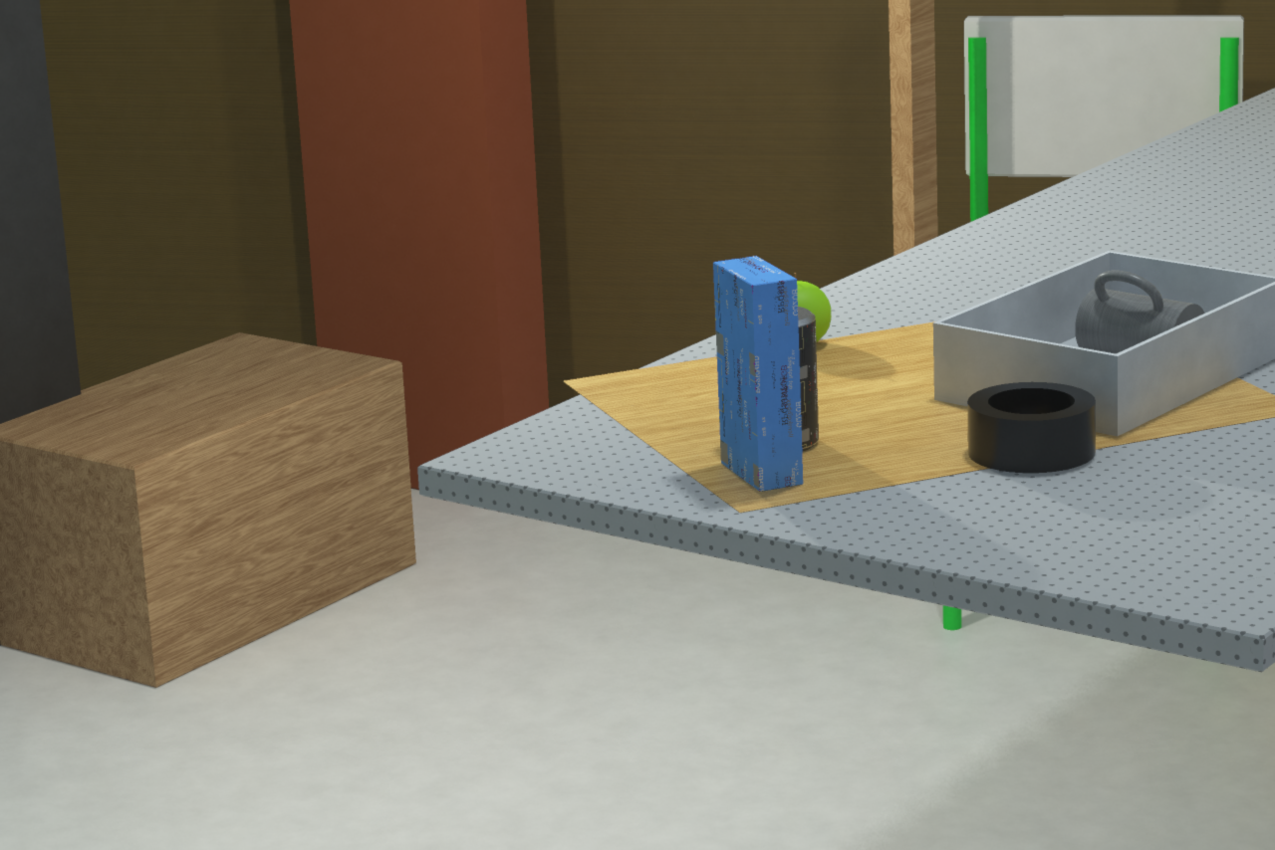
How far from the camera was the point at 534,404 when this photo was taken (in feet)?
17.334

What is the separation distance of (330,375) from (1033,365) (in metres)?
2.207

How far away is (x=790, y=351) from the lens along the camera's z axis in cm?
266.5

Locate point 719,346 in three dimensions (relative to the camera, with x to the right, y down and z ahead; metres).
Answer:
(0.072, -0.068, 2.728)

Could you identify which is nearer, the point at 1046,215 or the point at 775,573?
the point at 1046,215

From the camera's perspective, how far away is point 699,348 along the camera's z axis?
10.211 feet

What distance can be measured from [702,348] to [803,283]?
12.1 cm

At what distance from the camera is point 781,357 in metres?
2.663

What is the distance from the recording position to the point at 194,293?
5845 mm

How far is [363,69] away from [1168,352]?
2.592m

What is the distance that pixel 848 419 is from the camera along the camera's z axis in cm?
287.3

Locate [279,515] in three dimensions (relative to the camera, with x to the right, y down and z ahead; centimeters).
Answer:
(-54.5, 13.7, 475.2)

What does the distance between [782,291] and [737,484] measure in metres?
0.182

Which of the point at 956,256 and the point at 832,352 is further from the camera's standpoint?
the point at 956,256

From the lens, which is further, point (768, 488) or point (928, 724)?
point (928, 724)

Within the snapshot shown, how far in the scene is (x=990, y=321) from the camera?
2.959 m

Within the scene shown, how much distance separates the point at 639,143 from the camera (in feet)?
18.234
